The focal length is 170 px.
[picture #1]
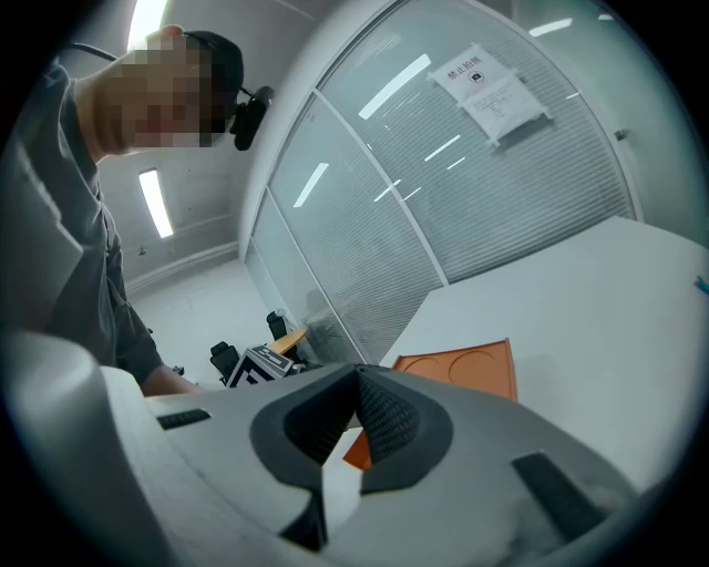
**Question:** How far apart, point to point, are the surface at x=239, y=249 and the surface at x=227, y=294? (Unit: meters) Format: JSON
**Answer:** {"value_m": 0.95}

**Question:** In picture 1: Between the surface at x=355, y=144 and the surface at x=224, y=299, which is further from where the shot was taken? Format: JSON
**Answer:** {"value": "surface at x=224, y=299"}

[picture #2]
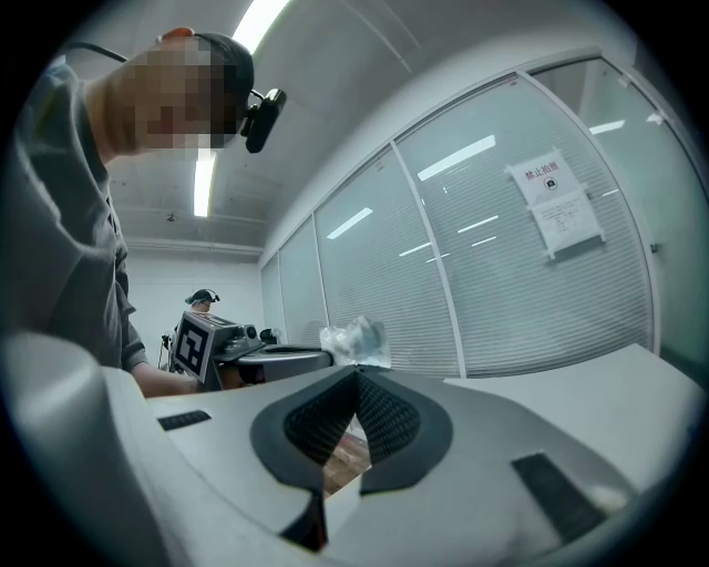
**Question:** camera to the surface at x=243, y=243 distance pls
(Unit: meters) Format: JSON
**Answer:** {"value_m": 3.18}

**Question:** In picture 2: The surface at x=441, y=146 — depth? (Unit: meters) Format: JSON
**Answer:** {"value_m": 0.81}

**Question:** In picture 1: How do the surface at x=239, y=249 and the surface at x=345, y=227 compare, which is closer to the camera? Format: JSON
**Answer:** {"value": "surface at x=345, y=227"}

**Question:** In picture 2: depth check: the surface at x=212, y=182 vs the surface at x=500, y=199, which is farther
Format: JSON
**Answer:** {"value": "surface at x=212, y=182"}

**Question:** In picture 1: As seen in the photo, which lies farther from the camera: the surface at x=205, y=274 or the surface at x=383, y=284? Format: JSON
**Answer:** {"value": "surface at x=205, y=274"}

